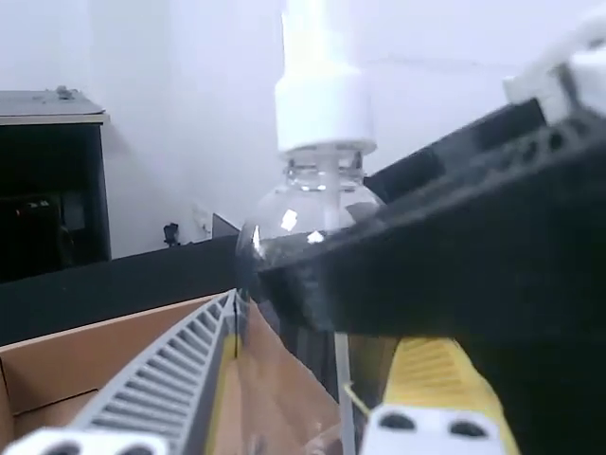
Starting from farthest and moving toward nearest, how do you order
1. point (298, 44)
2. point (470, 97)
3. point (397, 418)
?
point (470, 97), point (298, 44), point (397, 418)

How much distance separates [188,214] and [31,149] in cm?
57.2

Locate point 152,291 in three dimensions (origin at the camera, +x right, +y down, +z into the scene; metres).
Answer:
(-0.140, 0.070, 0.436)

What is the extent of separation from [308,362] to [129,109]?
5.541 feet

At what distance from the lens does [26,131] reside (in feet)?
4.70

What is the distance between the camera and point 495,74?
2.237 ft

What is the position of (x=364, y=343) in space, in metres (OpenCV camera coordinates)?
(0.017, 0.028, 0.100)

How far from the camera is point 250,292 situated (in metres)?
0.11

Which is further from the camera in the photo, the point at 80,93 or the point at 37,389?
the point at 80,93

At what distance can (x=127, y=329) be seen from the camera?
294mm

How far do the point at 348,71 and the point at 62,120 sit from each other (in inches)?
61.68

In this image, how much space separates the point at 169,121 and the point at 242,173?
0.55 metres

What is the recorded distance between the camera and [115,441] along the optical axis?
0.07m

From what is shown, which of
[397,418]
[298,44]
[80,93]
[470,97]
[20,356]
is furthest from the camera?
[80,93]

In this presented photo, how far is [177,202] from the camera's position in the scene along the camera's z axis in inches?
69.40

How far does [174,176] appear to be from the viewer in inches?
67.78

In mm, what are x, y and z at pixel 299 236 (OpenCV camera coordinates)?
(2, 4, 103)

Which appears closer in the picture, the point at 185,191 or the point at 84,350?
the point at 84,350

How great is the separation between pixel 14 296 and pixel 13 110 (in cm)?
126.3

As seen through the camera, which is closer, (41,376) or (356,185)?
(356,185)

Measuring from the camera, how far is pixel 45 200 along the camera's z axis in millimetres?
1549

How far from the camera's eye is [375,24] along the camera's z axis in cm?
84.7

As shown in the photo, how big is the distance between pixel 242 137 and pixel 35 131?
2.473 ft
